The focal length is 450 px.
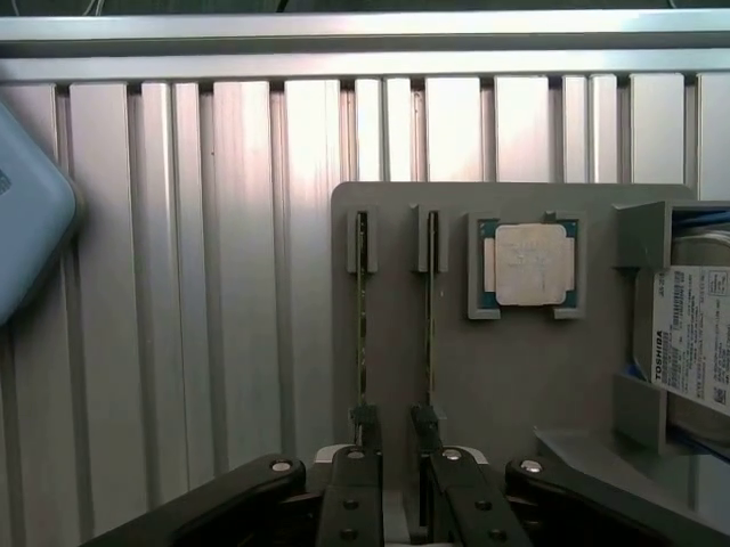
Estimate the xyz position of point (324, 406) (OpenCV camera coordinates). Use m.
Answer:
(-0.022, 0.072, 0.255)

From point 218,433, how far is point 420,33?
25.4cm

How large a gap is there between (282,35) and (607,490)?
0.258 m

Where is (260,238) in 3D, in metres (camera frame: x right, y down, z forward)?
(-0.058, -0.023, 0.253)

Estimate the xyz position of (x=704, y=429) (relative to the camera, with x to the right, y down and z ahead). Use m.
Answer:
(0.150, 0.066, 0.195)

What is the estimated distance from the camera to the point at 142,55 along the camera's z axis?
0.250m

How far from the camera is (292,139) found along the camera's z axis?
9.89 inches

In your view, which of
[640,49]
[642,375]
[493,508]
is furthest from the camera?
[640,49]

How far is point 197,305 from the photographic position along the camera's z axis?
25.3 cm

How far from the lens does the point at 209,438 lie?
0.255 meters

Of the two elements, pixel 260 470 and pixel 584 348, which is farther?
pixel 584 348

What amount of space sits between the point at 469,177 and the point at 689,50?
0.148 m

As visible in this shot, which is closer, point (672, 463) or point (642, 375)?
point (642, 375)

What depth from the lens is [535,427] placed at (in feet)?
0.830

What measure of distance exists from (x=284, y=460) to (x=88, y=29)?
0.875 ft

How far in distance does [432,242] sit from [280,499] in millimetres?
152

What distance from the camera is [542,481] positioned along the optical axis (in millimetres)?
93

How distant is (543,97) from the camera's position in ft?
0.834

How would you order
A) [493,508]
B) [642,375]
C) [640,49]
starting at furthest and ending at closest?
1. [640,49]
2. [642,375]
3. [493,508]

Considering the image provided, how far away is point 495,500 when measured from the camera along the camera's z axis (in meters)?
0.085

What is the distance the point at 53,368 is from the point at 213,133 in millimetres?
161

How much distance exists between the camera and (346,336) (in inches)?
9.88
